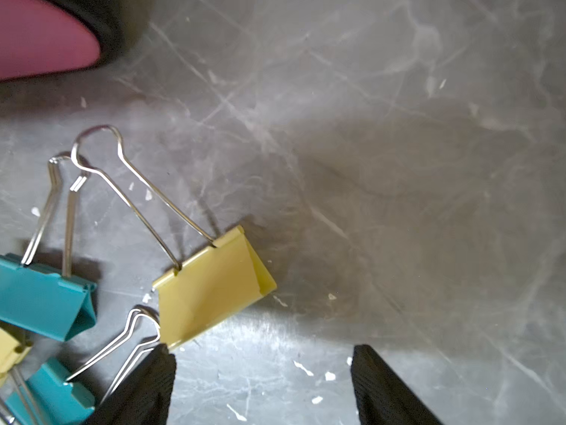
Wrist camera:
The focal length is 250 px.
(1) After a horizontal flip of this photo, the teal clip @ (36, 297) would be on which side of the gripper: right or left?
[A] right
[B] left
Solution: [A]
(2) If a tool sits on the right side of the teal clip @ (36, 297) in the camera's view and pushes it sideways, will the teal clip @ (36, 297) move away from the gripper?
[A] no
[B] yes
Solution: [B]
